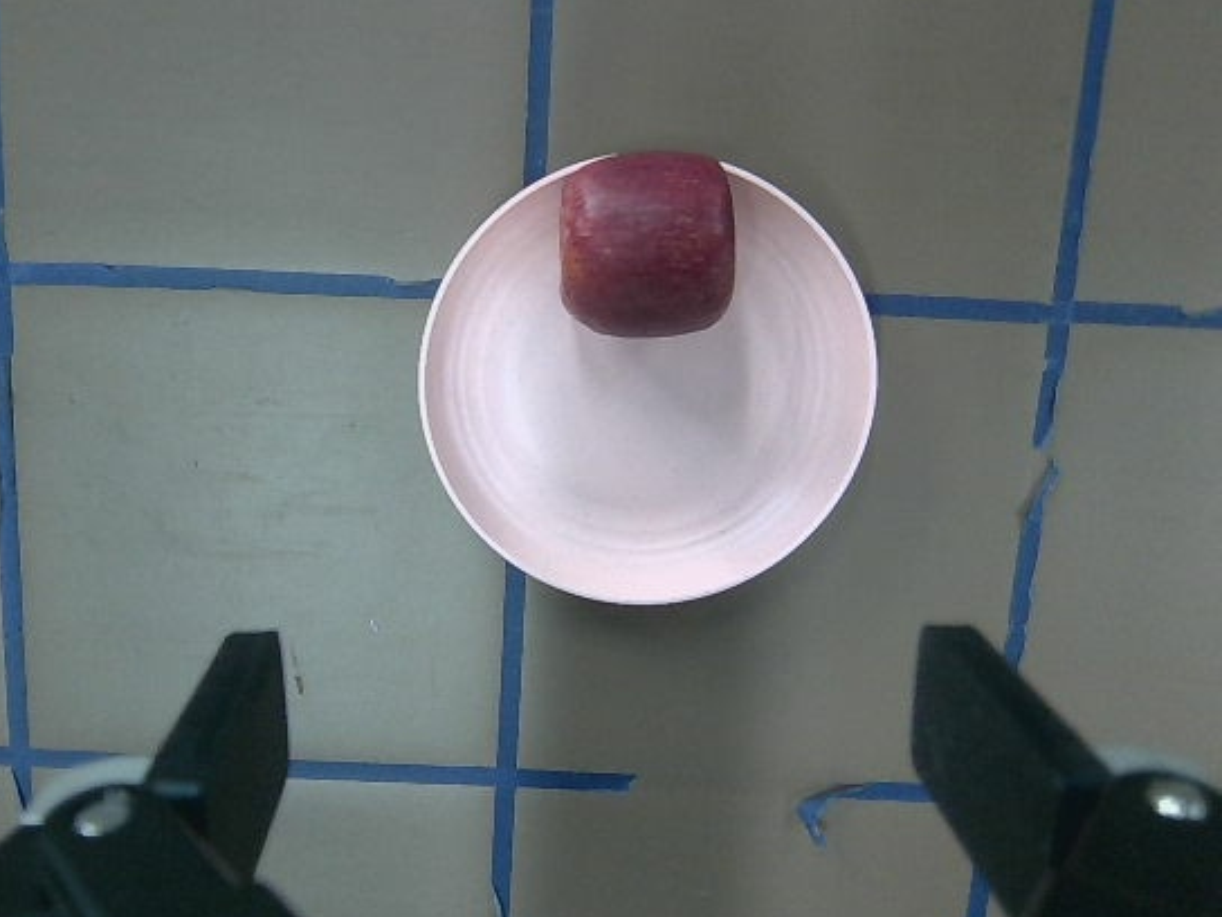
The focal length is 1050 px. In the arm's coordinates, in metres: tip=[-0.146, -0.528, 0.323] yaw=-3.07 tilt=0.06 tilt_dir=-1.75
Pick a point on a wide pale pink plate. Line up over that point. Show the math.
Wide pale pink plate: at (641, 470)
Where the gripper would land: (554, 380)
Error right in the picture: about 0.038 m
Error up in the picture: about -0.042 m
Picture right, in the arm's axes = (cos(yaw), sin(yaw)) = (cos(-3.07), sin(-3.07)) = (-0.997, -0.072)
Picture up, in the arm's axes = (-sin(yaw), cos(yaw)) = (0.072, -0.997)
Move = error right * picture right + error up * picture up = 0.038 * (-0.997, -0.072) + (-0.042) * (0.072, -0.997) = (-0.041, 0.039) m
New position = tip + move = (-0.146, -0.528) + (-0.041, 0.039) = (-0.187, -0.489) m
Distance to move = sqrt((-0.041)^2 + 0.039^2) = 0.057 m
Lined up to begin with (within 0.02 m)? 0.057 >= 0.02, so no
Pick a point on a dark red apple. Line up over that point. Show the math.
Dark red apple: at (645, 223)
Where the gripper would land: (554, 380)
Error right in the picture: about 0.033 m
Error up in the picture: about 0.068 m
Picture right, in the arm's axes = (cos(yaw), sin(yaw)) = (cos(-3.07), sin(-3.07)) = (-0.997, -0.072)
Picture up, in the arm's axes = (-sin(yaw), cos(yaw)) = (0.072, -0.997)
Move = error right * picture right + error up * picture up = 0.033 * (-0.997, -0.072) + 0.068 * (0.072, -0.997) = (-0.028, -0.070) m
New position = tip + move = (-0.146, -0.528) + (-0.028, -0.070) = (-0.174, -0.598) m
Distance to move = sqrt((-0.028)^2 + (-0.070)^2) = 0.075 m
Lined up to begin with (within 0.02 m)? 0.075 >= 0.02, so no
